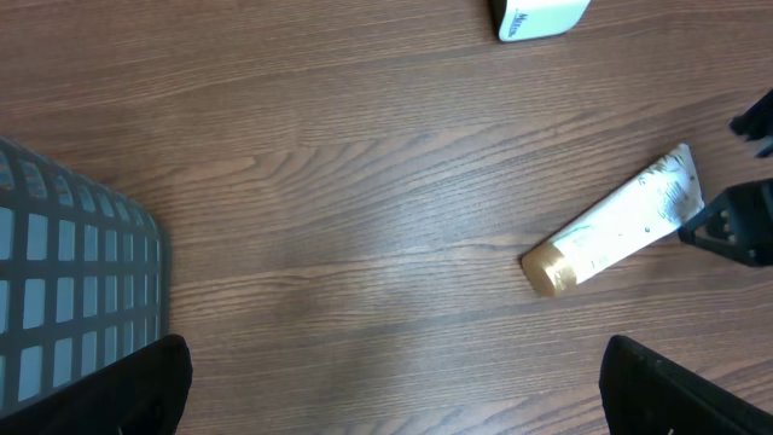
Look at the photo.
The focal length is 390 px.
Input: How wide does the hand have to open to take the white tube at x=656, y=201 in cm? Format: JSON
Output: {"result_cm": 5.6}
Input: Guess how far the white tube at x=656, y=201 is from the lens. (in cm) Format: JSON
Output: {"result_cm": 38.7}
